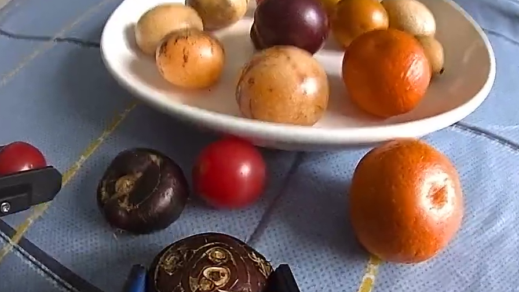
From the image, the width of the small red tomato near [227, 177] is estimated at 1.2in.
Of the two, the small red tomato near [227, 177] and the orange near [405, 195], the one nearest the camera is the orange.
